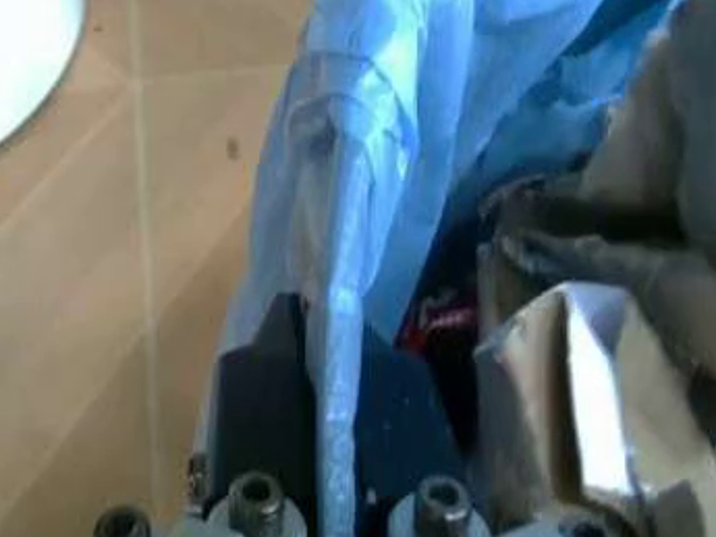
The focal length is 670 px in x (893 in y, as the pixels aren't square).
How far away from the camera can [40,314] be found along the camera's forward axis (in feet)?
1.572

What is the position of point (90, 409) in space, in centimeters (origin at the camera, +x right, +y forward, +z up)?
(-19.1, 45.3, -7.5)

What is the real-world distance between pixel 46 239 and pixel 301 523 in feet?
1.590

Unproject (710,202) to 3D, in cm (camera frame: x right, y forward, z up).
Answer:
(7.3, 15.5, 1.0)

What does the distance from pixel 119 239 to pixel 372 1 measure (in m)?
0.435

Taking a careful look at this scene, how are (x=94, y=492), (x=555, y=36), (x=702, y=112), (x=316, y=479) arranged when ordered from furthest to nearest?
1. (x=94, y=492)
2. (x=555, y=36)
3. (x=702, y=112)
4. (x=316, y=479)

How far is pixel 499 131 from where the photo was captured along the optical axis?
213mm

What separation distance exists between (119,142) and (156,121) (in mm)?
36

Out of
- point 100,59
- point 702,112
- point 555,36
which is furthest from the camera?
point 100,59

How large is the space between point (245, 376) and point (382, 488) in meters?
0.028

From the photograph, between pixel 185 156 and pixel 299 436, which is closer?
pixel 299 436

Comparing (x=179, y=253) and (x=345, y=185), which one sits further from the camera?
(x=179, y=253)

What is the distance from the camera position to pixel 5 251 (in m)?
0.498

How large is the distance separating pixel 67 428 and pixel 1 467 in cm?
4.8

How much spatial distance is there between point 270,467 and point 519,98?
133mm

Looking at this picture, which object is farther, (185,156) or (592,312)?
(185,156)

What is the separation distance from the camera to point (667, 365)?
15.9cm

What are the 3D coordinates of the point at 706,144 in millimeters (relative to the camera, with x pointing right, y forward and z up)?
(72, 154, 19)

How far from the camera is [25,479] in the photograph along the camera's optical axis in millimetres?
423

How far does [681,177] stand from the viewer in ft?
0.531

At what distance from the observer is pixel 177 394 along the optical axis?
1.543 ft

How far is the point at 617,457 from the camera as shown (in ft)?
0.485

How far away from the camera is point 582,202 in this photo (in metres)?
0.193
